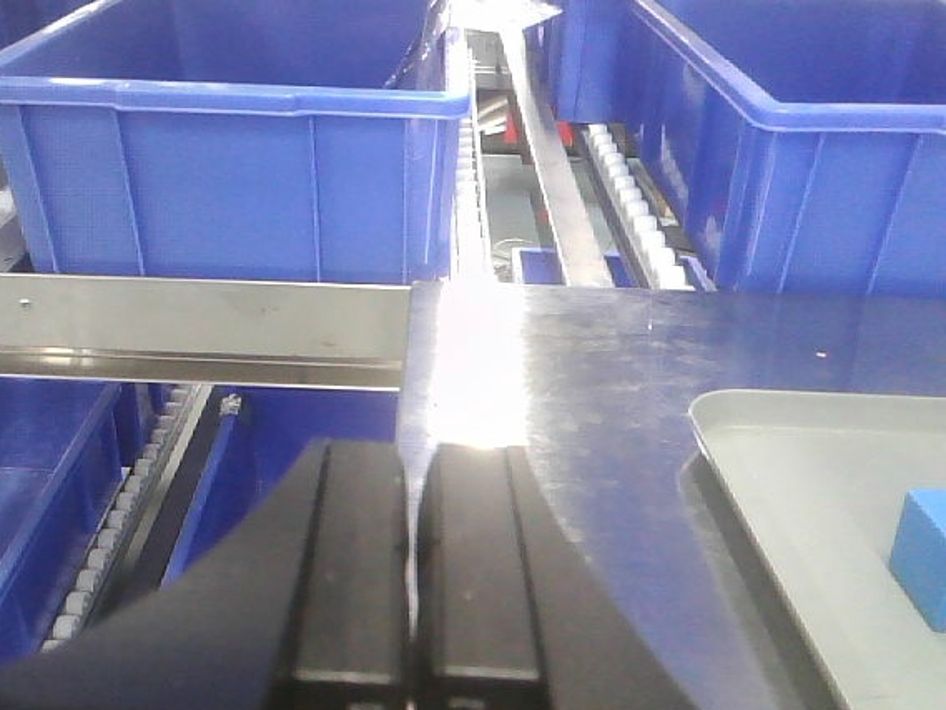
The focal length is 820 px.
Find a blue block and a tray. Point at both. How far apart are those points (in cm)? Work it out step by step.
Blue block: at (925, 556), depth ≈ 29.5 cm
Tray: at (788, 496), depth ≈ 36.7 cm
Offset across the image ≈ 1.6 cm
Depth offset = 36.7 - 29.5 = 7.2 cm
Straight-line distance = √(offset across the image² + depth offset²) = √(1.6² + 7.2²) = 7.4 cm
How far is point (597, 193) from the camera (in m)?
0.947
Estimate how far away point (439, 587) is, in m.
0.085
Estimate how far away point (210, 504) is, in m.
1.025
